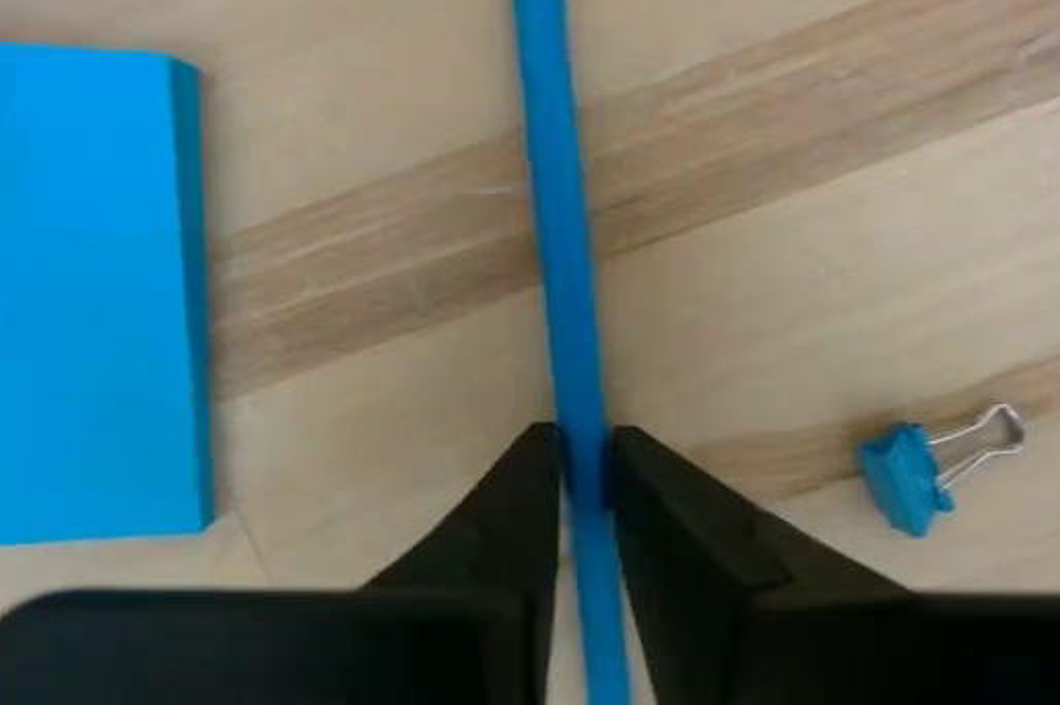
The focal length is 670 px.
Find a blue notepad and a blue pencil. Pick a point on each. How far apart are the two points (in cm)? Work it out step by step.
Blue notepad: pixel (19, 283), depth ≈ 9.9 cm
Blue pencil: pixel (549, 209), depth ≈ 9.7 cm
Gap across the image ≈ 8.0 cm
Depth gap = 9.9 − 9.7 = 0.2 cm
Total distance = √(gap across the image² + depth gap²) = √(8.0² + 0.2²) = 8.0 cm
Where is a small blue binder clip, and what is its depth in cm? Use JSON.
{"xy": [914, 468], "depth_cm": 9.9}
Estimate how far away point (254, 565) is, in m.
0.116
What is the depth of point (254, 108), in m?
0.100
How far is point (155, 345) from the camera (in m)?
0.102
